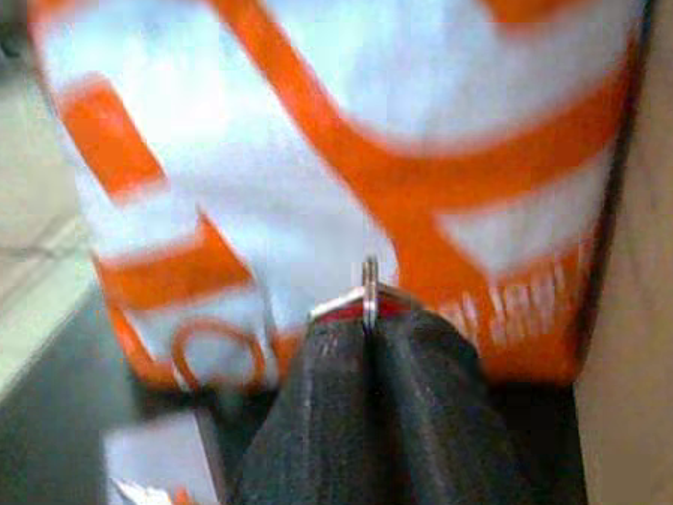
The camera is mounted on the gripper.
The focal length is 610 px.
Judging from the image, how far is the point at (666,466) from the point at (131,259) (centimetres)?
24.9cm.
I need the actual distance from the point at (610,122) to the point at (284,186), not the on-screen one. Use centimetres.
13.4cm.
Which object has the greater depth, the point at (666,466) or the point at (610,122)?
The point at (610,122).
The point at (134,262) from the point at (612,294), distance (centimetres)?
22.5cm.
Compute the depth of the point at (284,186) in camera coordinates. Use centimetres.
26.3cm.
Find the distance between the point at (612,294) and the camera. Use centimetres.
25.3cm.
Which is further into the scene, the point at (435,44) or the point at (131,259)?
The point at (131,259).
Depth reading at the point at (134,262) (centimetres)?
31.0cm.
